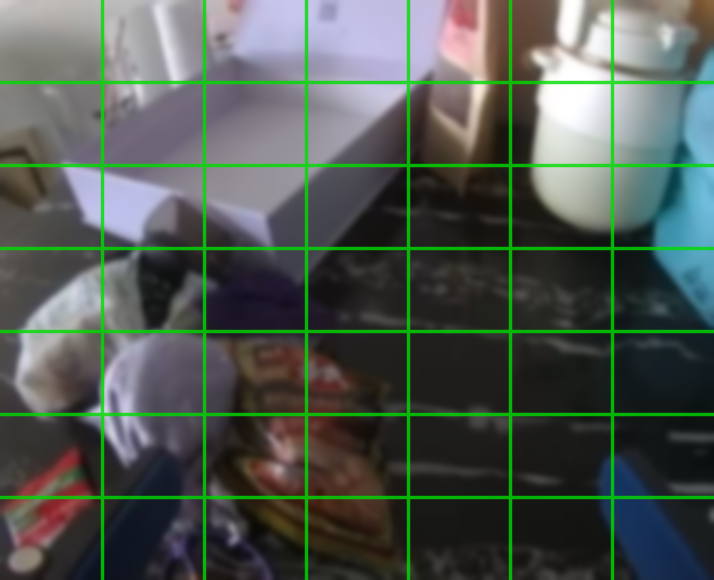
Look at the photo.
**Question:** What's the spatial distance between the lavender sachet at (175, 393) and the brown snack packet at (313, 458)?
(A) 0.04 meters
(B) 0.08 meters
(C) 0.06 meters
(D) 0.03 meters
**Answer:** C

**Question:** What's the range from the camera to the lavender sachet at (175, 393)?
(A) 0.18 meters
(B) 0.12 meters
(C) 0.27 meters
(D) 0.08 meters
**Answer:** A

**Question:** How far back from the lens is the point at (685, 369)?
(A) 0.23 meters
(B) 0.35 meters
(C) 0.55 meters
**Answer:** A

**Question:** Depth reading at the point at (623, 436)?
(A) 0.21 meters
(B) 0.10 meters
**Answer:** A

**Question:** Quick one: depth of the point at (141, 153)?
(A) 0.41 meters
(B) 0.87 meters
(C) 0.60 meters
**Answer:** A

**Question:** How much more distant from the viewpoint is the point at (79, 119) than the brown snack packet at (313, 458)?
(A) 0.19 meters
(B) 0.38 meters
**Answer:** A

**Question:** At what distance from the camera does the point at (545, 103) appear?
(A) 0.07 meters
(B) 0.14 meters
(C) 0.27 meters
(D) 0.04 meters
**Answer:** C

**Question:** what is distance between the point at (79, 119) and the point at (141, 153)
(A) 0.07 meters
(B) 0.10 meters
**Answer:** A

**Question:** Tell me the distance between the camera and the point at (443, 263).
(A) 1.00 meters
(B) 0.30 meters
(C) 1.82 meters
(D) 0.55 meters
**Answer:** B

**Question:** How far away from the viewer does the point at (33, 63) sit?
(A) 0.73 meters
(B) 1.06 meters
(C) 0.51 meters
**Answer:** A

